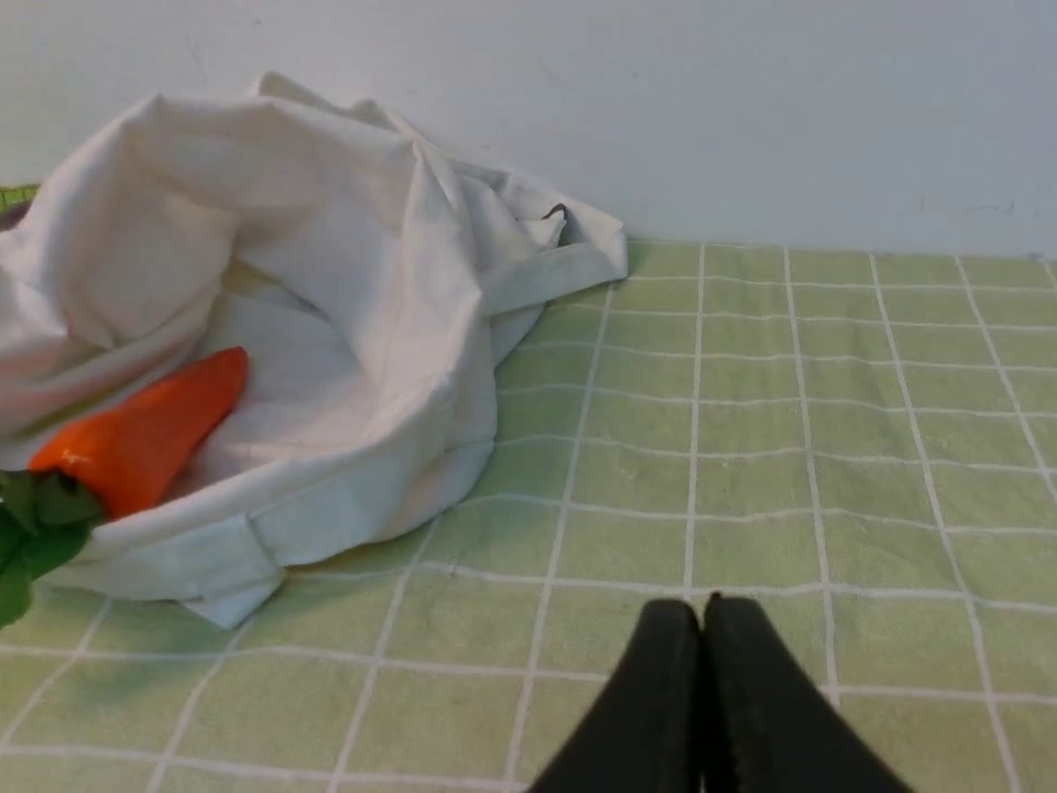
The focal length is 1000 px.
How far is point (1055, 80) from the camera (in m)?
0.504
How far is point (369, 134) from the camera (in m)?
0.411
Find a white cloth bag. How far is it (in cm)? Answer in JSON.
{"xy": [307, 332], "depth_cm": 45.5}
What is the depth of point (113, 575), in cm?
29.9
